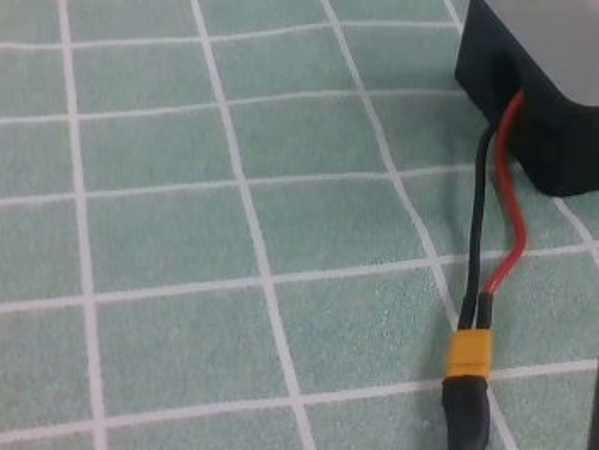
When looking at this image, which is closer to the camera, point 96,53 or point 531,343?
point 531,343

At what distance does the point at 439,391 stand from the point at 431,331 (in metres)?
0.019

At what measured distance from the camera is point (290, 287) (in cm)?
28.2

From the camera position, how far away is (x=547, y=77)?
30.2 centimetres

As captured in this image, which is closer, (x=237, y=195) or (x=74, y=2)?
(x=237, y=195)

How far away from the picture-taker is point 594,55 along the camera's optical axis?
0.282 meters

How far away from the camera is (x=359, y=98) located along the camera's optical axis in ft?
1.130

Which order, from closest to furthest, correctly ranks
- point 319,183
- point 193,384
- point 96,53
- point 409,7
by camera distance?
point 193,384, point 319,183, point 96,53, point 409,7

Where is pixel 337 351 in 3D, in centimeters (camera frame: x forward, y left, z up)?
(26.8, -1.0, -3.3)

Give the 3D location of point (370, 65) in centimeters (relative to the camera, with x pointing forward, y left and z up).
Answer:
(35.8, -2.5, 5.6)

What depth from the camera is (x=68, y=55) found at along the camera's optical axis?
1.146 ft

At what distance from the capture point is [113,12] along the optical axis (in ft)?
1.210

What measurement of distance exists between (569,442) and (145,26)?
8.06 inches

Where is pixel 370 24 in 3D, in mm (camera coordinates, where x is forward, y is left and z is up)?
(375, -26, 73)

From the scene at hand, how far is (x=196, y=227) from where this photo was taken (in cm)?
29.6

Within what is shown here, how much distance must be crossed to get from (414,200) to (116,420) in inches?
4.49

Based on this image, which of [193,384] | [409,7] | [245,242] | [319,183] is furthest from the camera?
[409,7]

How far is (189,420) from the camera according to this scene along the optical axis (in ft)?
0.820

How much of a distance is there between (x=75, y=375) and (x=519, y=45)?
0.162 meters

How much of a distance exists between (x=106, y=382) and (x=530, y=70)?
154 mm

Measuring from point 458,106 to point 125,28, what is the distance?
0.120m

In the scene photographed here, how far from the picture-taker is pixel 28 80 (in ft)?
1.108
